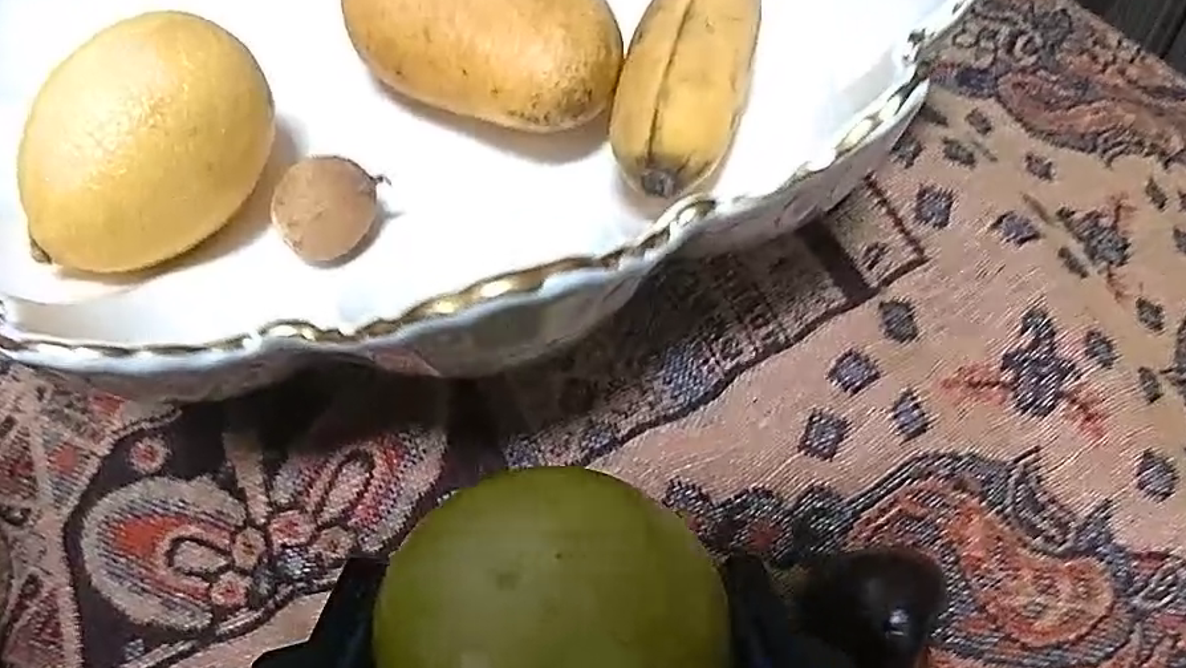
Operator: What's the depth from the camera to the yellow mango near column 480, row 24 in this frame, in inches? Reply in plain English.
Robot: The range from the camera to the yellow mango near column 480, row 24 is 6.5in.
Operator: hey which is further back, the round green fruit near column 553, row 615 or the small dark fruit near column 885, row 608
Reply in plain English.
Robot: Of the round green fruit near column 553, row 615 and the small dark fruit near column 885, row 608, the more distant from the viewpoint is the small dark fruit.
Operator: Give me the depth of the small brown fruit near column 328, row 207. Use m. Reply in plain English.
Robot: The small brown fruit near column 328, row 207 lies at roughly 0.164m from the camera.
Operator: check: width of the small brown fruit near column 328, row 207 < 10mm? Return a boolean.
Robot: False
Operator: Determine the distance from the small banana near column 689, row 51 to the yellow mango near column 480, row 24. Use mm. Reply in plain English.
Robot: Going straight from the small banana near column 689, row 51 to the yellow mango near column 480, row 24 covers 45mm.
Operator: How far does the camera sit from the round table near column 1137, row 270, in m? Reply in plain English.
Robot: In camera coordinates, the round table near column 1137, row 270 has a depth of 0.167m.
